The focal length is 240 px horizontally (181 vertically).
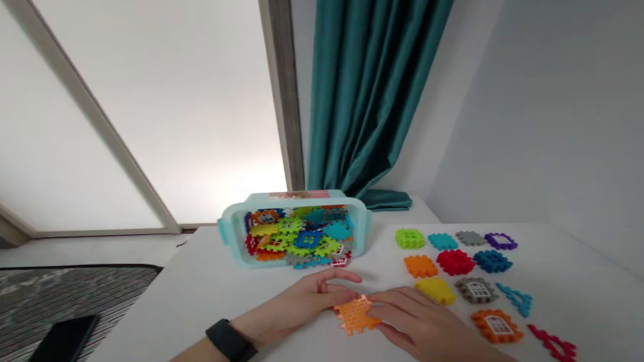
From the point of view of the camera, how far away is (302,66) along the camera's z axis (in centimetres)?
89.6

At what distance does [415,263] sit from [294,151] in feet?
2.698

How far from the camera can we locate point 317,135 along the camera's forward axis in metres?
0.891

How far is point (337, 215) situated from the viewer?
0.507 m

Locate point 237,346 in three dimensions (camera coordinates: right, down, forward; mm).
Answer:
(-91, 237, 239)

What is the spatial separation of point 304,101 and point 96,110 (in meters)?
0.829

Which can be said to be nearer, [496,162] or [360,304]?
[360,304]

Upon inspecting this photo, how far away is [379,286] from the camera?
15.17 inches

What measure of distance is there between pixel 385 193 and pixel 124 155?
1267 mm

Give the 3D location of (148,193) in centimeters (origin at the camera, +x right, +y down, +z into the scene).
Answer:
(-93.5, 10.0, 135.9)

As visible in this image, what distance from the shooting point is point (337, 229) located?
47.6 centimetres

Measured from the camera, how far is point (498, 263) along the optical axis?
405mm

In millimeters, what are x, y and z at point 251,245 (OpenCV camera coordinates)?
(-138, 172, 467)

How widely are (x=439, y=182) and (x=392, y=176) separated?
0.229 meters

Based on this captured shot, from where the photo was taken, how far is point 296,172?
3.788ft

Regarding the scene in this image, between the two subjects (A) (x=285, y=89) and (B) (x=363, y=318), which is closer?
(B) (x=363, y=318)

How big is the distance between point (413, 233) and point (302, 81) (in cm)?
81.6

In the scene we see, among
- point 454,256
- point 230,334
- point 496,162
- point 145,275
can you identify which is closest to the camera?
point 230,334

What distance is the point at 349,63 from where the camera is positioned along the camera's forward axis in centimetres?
74.8

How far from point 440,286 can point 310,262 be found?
0.237 meters

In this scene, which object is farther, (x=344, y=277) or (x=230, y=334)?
(x=344, y=277)

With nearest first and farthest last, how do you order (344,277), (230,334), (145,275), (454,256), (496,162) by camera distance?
(230,334), (344,277), (454,256), (145,275), (496,162)

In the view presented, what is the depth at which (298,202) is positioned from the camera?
419 millimetres
